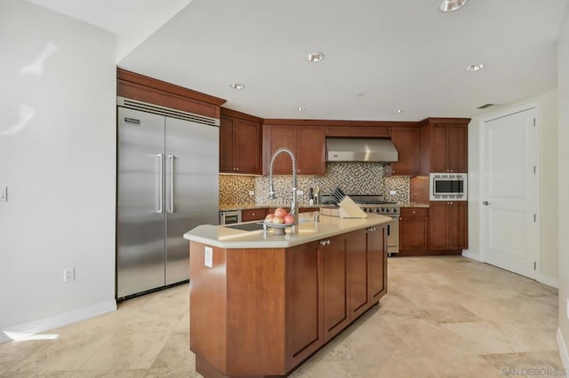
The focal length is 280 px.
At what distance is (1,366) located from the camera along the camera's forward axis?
73.5 inches

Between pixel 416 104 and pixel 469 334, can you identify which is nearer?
pixel 469 334

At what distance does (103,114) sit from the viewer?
2670mm

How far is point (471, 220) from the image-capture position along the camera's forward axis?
4824mm

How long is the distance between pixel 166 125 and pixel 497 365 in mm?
3629

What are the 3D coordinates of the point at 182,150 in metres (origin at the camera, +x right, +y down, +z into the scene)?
(-1.22, -0.46, 3.36)

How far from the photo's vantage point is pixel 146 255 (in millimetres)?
3055

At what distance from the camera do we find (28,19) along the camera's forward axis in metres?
2.25

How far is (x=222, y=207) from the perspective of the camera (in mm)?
4285

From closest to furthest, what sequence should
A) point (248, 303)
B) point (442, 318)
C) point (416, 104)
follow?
point (248, 303), point (442, 318), point (416, 104)

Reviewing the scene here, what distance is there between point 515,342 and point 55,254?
379 centimetres

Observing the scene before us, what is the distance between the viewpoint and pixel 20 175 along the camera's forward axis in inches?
87.0

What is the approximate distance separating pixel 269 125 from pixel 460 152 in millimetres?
3339

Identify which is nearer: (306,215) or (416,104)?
(306,215)

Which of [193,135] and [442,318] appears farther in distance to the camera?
[193,135]

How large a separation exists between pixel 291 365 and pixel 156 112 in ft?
9.25

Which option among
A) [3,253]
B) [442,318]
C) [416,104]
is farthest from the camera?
[416,104]

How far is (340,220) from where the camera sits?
2580mm

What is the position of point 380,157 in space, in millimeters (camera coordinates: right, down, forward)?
(1680, -550, 4891)

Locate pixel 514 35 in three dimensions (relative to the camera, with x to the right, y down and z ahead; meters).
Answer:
(1.79, -1.20, 2.18)

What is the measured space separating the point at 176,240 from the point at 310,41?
256 cm

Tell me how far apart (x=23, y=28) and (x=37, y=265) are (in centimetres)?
191

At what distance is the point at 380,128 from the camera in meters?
5.09
